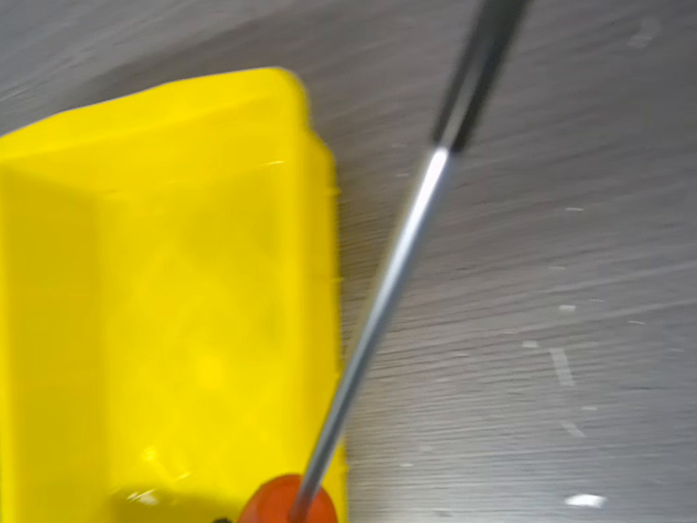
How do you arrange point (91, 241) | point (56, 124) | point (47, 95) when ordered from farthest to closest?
point (47, 95) > point (91, 241) > point (56, 124)

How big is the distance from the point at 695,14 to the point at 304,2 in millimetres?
174

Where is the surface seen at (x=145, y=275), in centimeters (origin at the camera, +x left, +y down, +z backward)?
(12.7, 0.8, -26.5)

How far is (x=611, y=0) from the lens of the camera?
0.22m

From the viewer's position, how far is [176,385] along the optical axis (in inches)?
10.09

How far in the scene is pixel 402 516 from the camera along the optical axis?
0.23 metres

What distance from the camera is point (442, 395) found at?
22.4 centimetres

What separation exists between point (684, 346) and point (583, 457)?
6.0cm

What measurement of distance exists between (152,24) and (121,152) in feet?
0.37

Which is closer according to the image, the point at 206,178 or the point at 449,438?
the point at 449,438

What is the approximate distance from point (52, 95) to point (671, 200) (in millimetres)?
368

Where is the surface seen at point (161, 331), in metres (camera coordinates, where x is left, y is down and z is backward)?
(0.116, 0.041, -0.260)

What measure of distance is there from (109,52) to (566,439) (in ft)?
1.12

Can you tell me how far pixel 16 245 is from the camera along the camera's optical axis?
21.7cm

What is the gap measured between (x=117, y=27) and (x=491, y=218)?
260 millimetres

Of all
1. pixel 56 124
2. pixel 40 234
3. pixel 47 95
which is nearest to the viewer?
pixel 56 124

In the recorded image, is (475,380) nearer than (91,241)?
Yes

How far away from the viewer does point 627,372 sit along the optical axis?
8.05 inches

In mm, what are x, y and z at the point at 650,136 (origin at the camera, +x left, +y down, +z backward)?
(-124, -47, -208)

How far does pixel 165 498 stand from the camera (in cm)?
25.5

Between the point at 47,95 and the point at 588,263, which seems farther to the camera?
the point at 47,95

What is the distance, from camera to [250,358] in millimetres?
245

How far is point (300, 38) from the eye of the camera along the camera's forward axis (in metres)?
0.26
